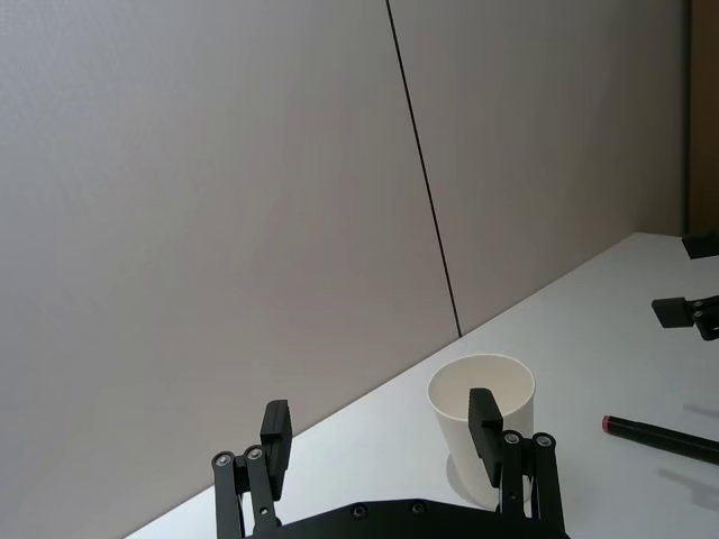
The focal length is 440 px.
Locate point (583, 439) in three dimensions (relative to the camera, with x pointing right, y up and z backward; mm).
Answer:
(213, -170, -421)

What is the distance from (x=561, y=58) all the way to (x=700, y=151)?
0.373 meters

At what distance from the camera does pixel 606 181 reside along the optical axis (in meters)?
0.736

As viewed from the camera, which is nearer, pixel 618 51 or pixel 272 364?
pixel 272 364

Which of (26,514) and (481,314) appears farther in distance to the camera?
(481,314)

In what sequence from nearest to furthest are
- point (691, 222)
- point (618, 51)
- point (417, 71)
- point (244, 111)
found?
point (244, 111) → point (417, 71) → point (618, 51) → point (691, 222)

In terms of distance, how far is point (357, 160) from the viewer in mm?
514

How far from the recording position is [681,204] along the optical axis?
2.819 feet

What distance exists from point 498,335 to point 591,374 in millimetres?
140

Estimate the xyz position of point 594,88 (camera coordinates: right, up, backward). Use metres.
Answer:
(0.359, 0.269, -0.675)

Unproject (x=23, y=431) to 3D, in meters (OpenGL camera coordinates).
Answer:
(-0.307, -0.154, -0.398)

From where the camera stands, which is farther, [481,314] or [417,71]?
[481,314]

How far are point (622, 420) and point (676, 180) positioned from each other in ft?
2.067

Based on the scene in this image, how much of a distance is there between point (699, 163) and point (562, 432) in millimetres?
657

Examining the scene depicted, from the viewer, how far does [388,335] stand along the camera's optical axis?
58.4 cm

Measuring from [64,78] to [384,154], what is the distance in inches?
12.64

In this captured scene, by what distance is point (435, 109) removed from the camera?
1.802 feet

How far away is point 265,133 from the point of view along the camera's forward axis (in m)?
0.457

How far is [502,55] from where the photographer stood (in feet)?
1.906

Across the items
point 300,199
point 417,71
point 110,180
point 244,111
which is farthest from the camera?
point 417,71

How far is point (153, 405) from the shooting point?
0.454 m

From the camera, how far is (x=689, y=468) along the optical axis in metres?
0.370

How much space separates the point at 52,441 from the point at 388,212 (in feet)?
1.376
